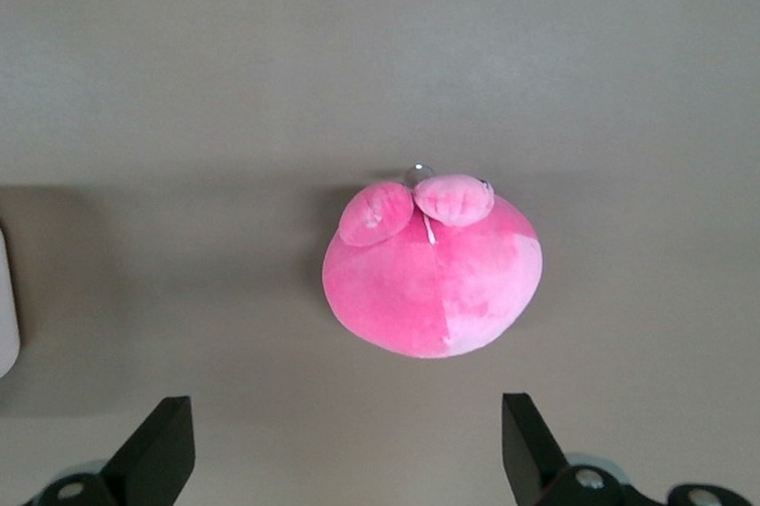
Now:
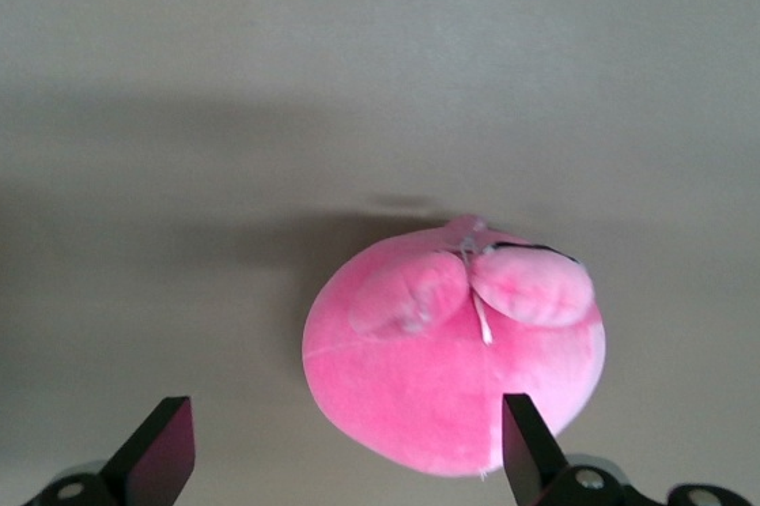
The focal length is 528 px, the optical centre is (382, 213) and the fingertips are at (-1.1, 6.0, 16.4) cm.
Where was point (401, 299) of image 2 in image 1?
[363, 208]
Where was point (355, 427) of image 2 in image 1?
[358, 321]
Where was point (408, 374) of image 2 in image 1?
[384, 271]
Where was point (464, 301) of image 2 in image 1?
[412, 215]
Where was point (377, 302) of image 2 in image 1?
[350, 215]
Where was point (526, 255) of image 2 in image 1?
[445, 176]
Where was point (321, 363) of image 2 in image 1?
[333, 280]
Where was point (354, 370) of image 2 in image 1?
[351, 276]
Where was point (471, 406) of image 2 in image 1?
[427, 287]
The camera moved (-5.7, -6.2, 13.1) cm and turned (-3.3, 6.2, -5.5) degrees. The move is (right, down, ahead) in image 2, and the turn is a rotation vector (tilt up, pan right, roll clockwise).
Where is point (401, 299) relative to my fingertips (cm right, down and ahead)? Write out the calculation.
In image 1: (363, 208)
Lens distortion: small
Corrected for the turn = (363, 208) rotated by (3.3, -6.2, 5.5) degrees = (307, 173)
Parallax in y = 173 − 299 = -126 px
Pixels from centre = 173 − 213 = -40 px
Depth = (focal length × move down − pixels from centre × move ahead) ÷ parallax = (528 × (-6.2) − (-40) × 13.1) ÷ (-126) = (-3273.6 − (-524)) ÷ (-126) = -2749.6 ÷ (-126) = 21.8 cm
Right of the camera = (x − centre x) × depth ÷ focal length = (401 − 382) × 21.8 ÷ 528 = 0.8 cm
Down from the camera = (y − centre y) × depth ÷ focal length = (299 − 213) × 21.8 ÷ 528 = 3.6 cm
Offset = (right, down, depth) − fingertips = (0.8, 3.6, 21.8) − (-1.1, 6.0, 16.4) = (1.9, -2.4, 5.4) cm
Between the fingers? no
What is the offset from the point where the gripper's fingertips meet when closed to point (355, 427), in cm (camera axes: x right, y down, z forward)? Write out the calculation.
In image 1: (358, 321)
Lens distortion: small
Corrected for the turn = (358, 321) rotated by (3.3, -6.2, 5.5) degrees = (292, 285)
Parallax in y = 285 − 427 = -142 px
Pixels from centre = 285 − 213 = 72 px
Depth = (focal length × move down − pixels from centre × move ahead) ÷ parallax = (528 × (-6.2) − 72 × 13.1) ÷ (-142) = (-3273.6 − 943.2) ÷ (-142) = -4216.8 ÷ (-142) = 29.7 cm
Right of the camera = (x − centre x) × depth ÷ focal length = (355 − 382) × 29.7 ÷ 528 = -1.5 cm
Down from the camera = (y − centre y) × depth ÷ focal length = (427 − 213) × 29.7 ÷ 528 = 12.0 cm
Offset = (right, down, depth) − fingertips = (-1.5, 12.0, 29.7) − (-1.1, 6.0, 16.4) = (-0.4, 6.0, 13.3) cm
Between the fingers? no
